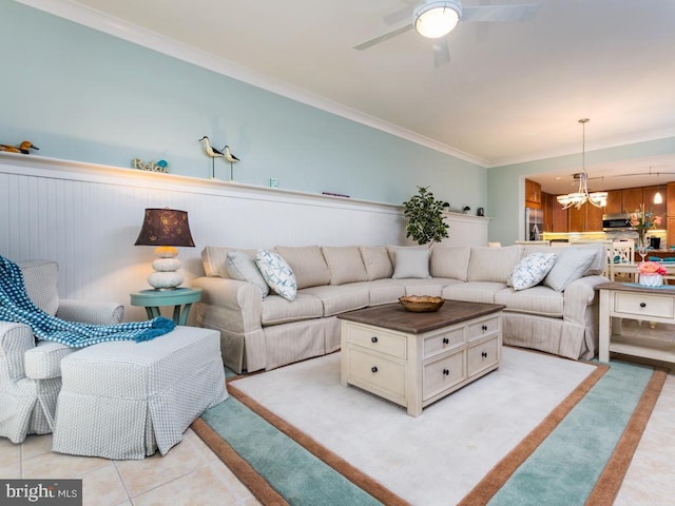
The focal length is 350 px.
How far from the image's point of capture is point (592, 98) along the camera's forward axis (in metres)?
4.06

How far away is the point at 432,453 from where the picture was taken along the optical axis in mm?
1472

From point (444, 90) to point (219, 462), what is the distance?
13.1 feet

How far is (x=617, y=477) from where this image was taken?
1.30 meters

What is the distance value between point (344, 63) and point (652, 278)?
3.08m

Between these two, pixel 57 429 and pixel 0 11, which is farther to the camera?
pixel 0 11

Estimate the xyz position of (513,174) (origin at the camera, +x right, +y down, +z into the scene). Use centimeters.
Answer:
(337, -151, 668)

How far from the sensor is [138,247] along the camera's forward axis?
2883mm

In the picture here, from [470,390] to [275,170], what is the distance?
9.27 ft

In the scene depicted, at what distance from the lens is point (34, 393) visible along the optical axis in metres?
1.56

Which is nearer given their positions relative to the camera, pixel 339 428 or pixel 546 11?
pixel 339 428

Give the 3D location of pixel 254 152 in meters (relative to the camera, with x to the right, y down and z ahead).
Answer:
(-0.86, -1.04, 3.61)

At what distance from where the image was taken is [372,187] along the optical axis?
4.87 metres

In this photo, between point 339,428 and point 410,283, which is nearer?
point 339,428

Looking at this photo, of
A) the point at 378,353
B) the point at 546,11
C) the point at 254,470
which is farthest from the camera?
the point at 546,11

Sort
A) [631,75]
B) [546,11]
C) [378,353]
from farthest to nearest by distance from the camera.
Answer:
[631,75], [546,11], [378,353]

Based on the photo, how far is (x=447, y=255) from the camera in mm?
4293

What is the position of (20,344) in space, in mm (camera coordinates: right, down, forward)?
(-1420, 409, 1560)

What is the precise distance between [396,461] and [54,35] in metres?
3.49

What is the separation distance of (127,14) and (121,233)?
5.48ft

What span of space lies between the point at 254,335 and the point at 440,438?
1384 mm

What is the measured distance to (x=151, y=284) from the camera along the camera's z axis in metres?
2.54

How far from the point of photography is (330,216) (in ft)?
14.1
